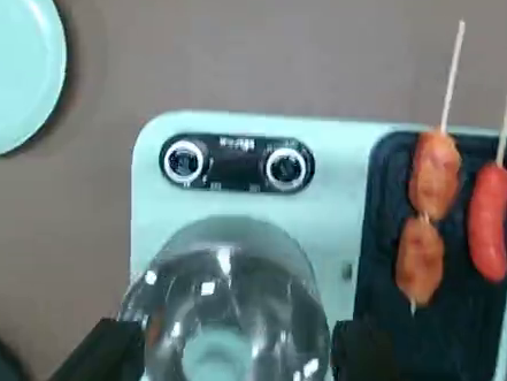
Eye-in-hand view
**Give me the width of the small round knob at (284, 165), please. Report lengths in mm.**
34

